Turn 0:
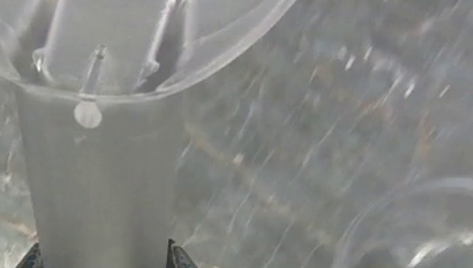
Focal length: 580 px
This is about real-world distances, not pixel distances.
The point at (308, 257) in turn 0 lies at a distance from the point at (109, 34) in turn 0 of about 8.6 inches.
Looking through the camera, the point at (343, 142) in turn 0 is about 11.9 inches away.
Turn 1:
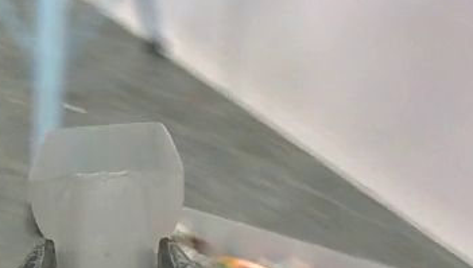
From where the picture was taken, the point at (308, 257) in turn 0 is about 11.1 inches away.
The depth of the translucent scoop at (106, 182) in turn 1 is 5.4 inches.
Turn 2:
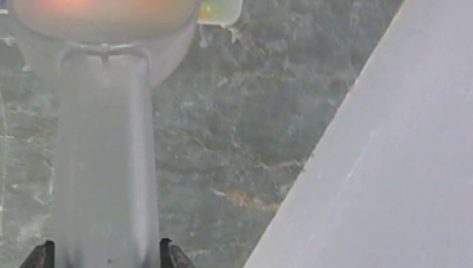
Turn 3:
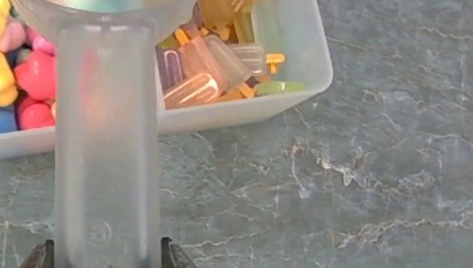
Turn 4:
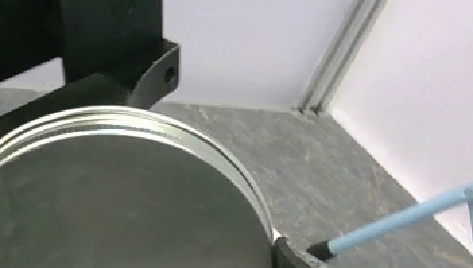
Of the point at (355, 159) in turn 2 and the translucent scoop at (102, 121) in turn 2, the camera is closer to the translucent scoop at (102, 121) in turn 2.
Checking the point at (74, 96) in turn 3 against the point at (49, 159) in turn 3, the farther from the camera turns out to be the point at (49, 159) in turn 3.
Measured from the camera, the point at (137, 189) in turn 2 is 5.2 inches away.
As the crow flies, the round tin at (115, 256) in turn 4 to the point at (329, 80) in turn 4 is 32.8 inches.
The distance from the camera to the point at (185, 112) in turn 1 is 24.6 inches.
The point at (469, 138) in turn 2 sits 18.8 inches from the camera.
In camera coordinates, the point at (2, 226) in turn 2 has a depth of 13.6 inches.
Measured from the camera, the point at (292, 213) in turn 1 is 22.4 inches away.
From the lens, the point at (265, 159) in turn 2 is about 18.4 inches away.
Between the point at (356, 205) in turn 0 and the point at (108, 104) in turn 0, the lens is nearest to the point at (108, 104) in turn 0.
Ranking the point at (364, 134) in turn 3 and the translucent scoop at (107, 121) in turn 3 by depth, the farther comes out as the point at (364, 134) in turn 3.
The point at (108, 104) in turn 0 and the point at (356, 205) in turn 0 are 8.9 inches apart.
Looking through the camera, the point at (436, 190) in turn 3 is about 13.0 inches away.
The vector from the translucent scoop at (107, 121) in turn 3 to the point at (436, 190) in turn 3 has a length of 9.4 inches.
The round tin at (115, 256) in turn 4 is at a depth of 5.1 inches.
